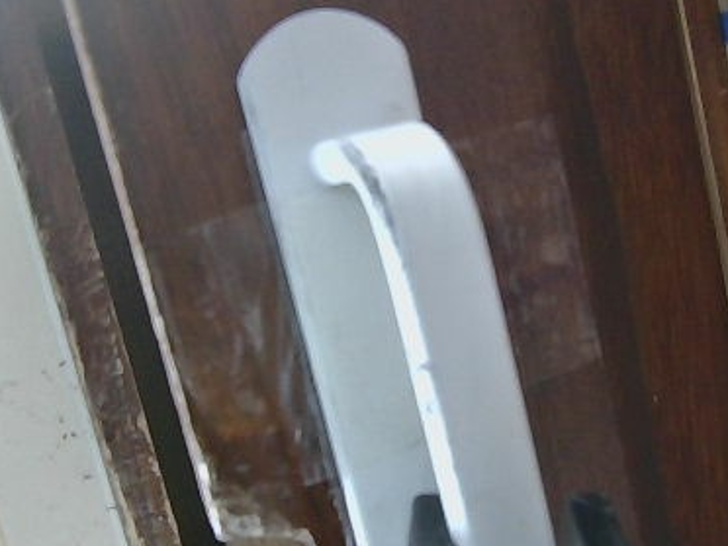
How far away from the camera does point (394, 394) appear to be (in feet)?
0.477

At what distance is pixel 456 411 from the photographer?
12.2 centimetres

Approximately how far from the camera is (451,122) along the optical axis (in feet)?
0.529

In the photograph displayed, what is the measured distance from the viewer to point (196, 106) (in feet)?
0.479

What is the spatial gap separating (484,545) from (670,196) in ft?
0.580

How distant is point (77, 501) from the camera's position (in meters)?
0.235

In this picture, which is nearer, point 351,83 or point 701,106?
point 351,83

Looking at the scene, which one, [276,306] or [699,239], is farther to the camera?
[699,239]

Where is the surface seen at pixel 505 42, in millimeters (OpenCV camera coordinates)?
(26, -42, 167)

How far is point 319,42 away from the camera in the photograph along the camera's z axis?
0.144 m

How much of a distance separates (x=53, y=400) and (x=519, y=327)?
0.124m

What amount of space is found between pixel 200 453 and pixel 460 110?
0.073m

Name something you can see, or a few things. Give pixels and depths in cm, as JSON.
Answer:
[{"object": "handle", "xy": [453, 351], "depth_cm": 12.1}]

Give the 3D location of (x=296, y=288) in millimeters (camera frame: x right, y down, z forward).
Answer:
(-10, 2, 145)

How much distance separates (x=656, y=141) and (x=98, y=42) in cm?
18.0

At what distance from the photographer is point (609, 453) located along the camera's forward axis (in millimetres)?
269

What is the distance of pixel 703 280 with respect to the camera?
0.275 metres

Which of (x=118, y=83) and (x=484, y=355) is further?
(x=118, y=83)
